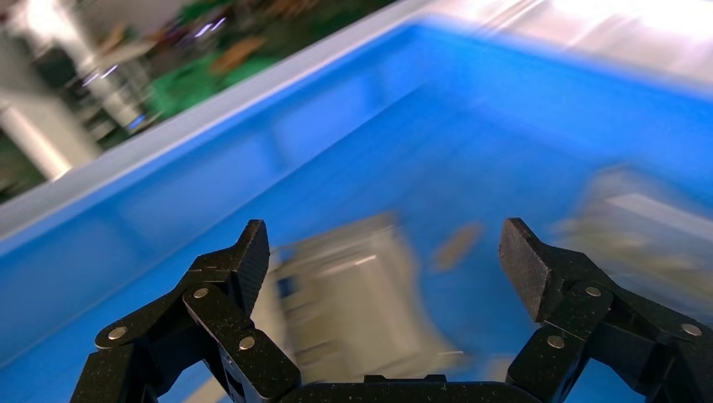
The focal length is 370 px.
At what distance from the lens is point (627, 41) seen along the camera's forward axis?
0.409 m

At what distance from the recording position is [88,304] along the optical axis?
27.6 centimetres

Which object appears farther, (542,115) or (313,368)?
(542,115)

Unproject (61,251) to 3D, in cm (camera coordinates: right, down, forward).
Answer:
(-20.4, 3.1, 25.0)

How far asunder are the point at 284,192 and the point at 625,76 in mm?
281

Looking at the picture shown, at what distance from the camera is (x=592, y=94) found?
0.924 ft

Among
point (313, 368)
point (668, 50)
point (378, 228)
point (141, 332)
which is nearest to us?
point (141, 332)

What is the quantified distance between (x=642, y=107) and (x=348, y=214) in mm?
231

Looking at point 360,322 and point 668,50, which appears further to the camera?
point 668,50

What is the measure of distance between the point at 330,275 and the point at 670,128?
263 mm

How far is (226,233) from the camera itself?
312 millimetres

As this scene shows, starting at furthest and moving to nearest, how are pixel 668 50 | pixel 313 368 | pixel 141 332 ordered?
pixel 668 50 → pixel 313 368 → pixel 141 332

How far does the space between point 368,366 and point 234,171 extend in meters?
0.191

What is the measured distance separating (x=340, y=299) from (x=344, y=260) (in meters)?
0.032

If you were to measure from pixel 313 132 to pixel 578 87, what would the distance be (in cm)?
22.5

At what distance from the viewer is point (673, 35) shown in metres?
0.390

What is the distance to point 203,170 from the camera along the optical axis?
0.292m

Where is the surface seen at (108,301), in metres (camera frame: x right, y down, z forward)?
(-0.193, 0.074, 0.281)

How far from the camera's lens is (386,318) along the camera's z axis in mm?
238

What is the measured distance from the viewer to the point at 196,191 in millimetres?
296

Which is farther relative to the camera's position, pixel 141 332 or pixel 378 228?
pixel 378 228

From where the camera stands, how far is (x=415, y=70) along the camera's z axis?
39.5 centimetres

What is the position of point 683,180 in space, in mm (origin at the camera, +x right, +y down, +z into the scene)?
(240, -19, 266)
